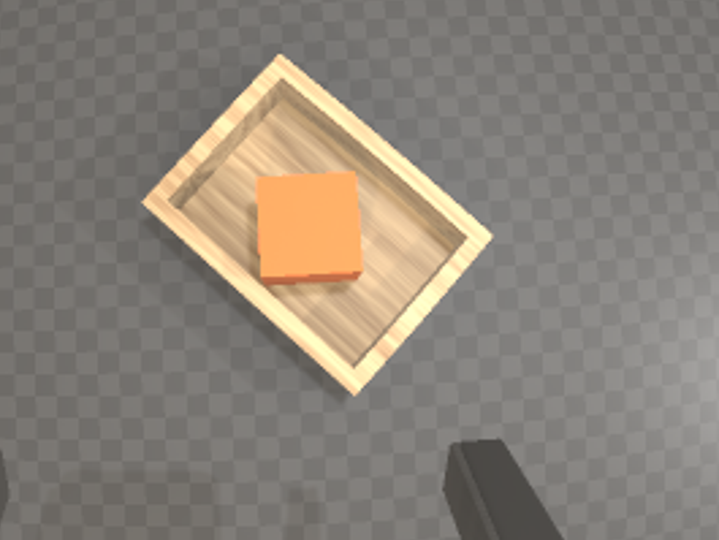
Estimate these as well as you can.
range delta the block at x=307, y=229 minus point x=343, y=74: -5.0 centimetres.
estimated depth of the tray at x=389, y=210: 34.3 centimetres.
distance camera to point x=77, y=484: 32.5 centimetres.
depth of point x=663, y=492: 34.3 centimetres.
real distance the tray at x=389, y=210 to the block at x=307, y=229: 5.3 centimetres.
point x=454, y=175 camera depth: 35.0 centimetres.
